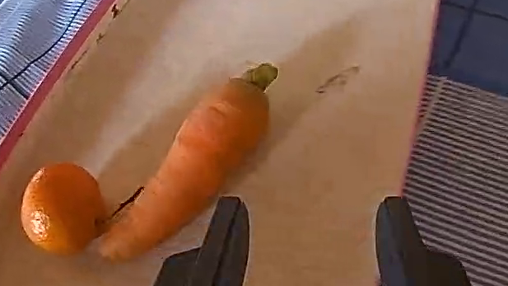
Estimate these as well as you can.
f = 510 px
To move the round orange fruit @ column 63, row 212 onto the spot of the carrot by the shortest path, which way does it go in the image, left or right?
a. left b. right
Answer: b
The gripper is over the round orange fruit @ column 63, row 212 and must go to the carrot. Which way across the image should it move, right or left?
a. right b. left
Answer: a
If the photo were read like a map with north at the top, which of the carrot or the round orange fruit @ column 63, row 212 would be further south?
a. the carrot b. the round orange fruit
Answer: b
